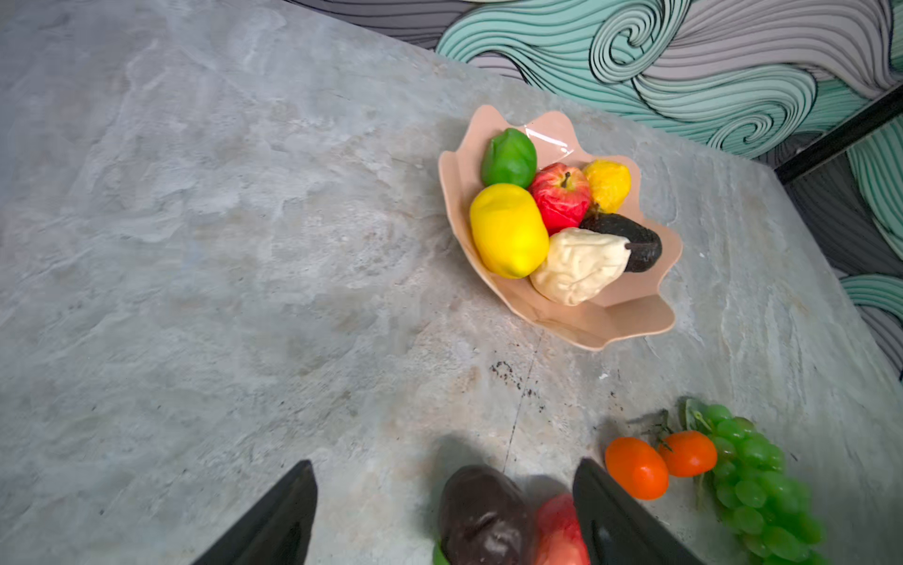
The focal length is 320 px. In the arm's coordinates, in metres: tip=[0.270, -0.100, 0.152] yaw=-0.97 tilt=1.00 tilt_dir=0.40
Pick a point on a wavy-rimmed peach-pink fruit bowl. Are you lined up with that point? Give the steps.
Wavy-rimmed peach-pink fruit bowl: pixel (628, 310)
Where the gripper would land if lowered straight down: (377, 477)
Offset right in the image ≈ 0.212 m
Offset up in the image ≈ 0.125 m
Image right, in the arm's axes = (cos(yaw), sin(yaw)) = (cos(-0.97), sin(-0.97)) = (0.565, -0.825)
Image up, in the arm's axes = (-sin(yaw), cos(yaw)) = (0.825, 0.565)
Move = offset right × image right + offset up × image up = 0.212 × (0.565, -0.825) + 0.125 × (0.825, 0.565) = (0.223, -0.104) m
New position = tip + move = (0.270, -0.100) + (0.223, -0.104) = (0.493, -0.204) m
Length of the move = √(0.223² + (-0.104)²) = 0.246 m
Lined up (within 0.02 m)? 0.246 ≥ 0.02, so no
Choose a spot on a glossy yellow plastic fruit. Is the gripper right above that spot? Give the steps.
Glossy yellow plastic fruit: pixel (506, 218)
Where the gripper would land if lowered straight down: (377, 477)
Offset right in the image ≈ 0.073 m
Offset up in the image ≈ 0.165 m
Image right, in the arm's axes = (cos(yaw), sin(yaw)) = (cos(-0.97), sin(-0.97)) = (0.565, -0.825)
Image up, in the arm's axes = (-sin(yaw), cos(yaw)) = (0.825, 0.565)
Move = offset right × image right + offset up × image up = 0.073 × (0.565, -0.825) + 0.165 × (0.825, 0.565) = (0.177, 0.033) m
New position = tip + move = (0.270, -0.100) + (0.177, 0.033) = (0.447, -0.067) m
Length of the move = √(0.177² + 0.033²) = 0.180 m
Lined up (within 0.02 m)? 0.180 ≥ 0.02, so no
